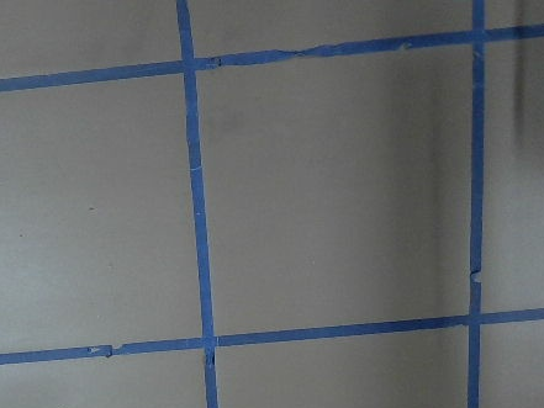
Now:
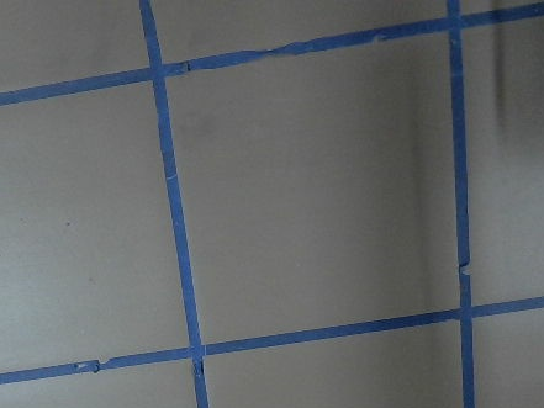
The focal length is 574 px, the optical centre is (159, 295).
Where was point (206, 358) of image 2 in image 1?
[218, 349]
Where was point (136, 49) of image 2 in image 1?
[169, 42]
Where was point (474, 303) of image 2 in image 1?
[483, 310]
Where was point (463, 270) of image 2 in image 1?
[474, 277]
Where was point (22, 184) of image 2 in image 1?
[49, 166]
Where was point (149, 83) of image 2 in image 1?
[180, 75]
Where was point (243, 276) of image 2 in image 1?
[259, 270]
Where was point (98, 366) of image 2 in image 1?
[110, 351]
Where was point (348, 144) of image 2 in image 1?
[370, 147]
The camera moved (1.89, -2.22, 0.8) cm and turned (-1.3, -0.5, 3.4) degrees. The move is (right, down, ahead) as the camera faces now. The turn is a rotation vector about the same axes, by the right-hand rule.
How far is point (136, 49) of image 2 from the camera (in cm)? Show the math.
In image 1: (169, 42)
Lens distortion: small
Corrected for the turn = (169, 42) rotated by (1.3, 0.5, -3.4) degrees = (159, 26)
Parallax in x = 159 − 136 = 23 px
Pixels from centre = 159 − 159 = 0 px
Depth = (focal length × move right − pixels from centre × move ahead) ÷ parallax = (574 × 1.89 − 0 × 0.8) ÷ 23 = (1084.86 − 0) ÷ 23 = 1084.86 ÷ 23 = 47.2 cm
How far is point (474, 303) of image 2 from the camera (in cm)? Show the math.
In image 1: (483, 310)
Lens distortion: small
Corrected for the turn = (483, 310) rotated by (1.3, 0.5, -3.4) degrees = (490, 278)
Parallax in y = 278 − 303 = -25 px
Pixels from centre = 278 − 295 = -17 px
Depth = (focal length × move down − pixels from centre × move ahead) ÷ parallax = (574 × (-2.22) − (-17) × 0.8) ÷ (-25) = (-1274.28 − (-13.6)) ÷ (-25) = -1260.68 ÷ (-25) = 50.4 cm
